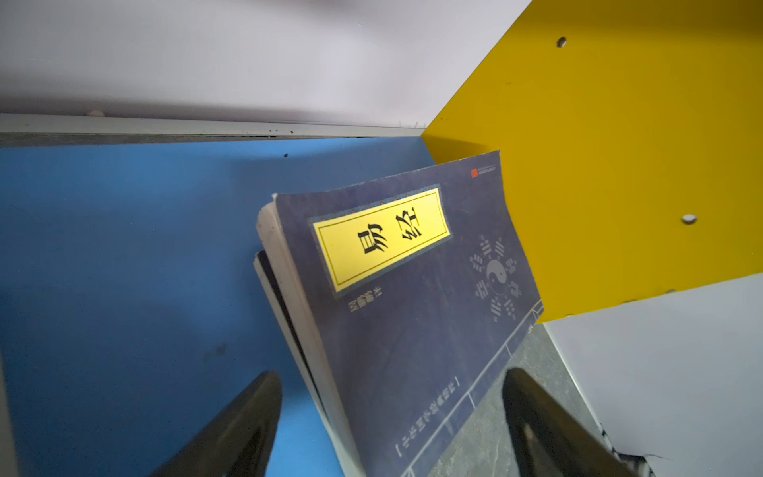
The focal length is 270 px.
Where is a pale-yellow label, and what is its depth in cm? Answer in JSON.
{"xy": [366, 239], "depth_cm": 13.5}
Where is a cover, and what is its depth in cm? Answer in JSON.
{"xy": [406, 249], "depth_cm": 14.8}
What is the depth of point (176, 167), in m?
0.141
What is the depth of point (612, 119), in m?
0.166
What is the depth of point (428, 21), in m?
0.366
